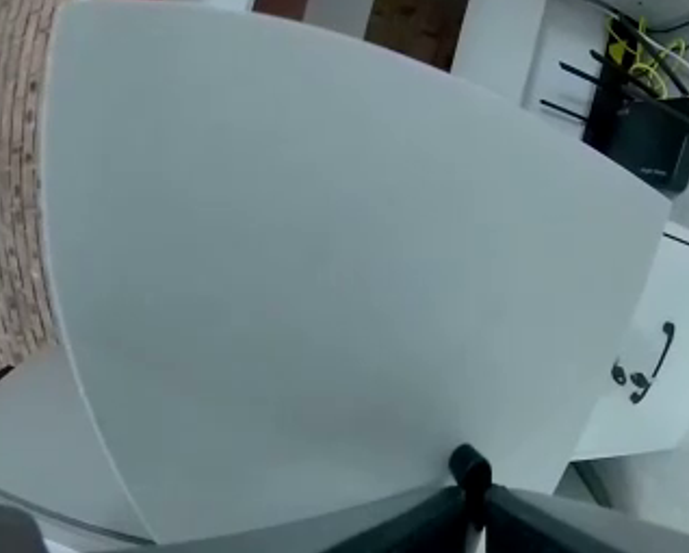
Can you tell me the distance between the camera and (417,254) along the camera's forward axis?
0.099 m

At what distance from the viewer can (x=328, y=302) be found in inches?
4.09

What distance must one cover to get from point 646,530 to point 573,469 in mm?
710

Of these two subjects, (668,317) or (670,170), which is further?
(670,170)

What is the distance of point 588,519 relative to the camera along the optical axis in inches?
2.13

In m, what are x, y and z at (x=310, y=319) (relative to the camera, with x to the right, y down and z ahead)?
(-0.011, 0.013, 0.105)

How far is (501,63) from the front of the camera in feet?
1.851

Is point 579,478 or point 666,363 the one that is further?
point 579,478

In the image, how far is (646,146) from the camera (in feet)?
1.491

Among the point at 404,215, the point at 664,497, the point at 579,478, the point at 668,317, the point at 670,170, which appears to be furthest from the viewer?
the point at 579,478

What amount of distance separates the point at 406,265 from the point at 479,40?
2.271ft

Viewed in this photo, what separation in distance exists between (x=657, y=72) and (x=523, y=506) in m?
0.870

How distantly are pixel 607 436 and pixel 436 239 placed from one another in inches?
17.02

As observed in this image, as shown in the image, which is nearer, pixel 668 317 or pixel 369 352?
pixel 369 352

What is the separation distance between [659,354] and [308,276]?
1.360 ft

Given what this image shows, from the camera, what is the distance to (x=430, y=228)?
0.320 ft

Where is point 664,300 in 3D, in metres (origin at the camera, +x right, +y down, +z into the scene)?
(0.340, 0.015, 0.246)

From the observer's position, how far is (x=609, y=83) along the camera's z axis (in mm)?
565

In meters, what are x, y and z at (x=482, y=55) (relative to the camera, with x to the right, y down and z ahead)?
(0.235, -0.450, 0.567)

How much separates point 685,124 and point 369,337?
657 millimetres

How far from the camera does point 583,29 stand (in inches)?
21.75

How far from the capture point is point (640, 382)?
9.94 inches

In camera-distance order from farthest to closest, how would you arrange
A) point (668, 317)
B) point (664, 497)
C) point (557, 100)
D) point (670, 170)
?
point (557, 100) > point (670, 170) > point (664, 497) > point (668, 317)
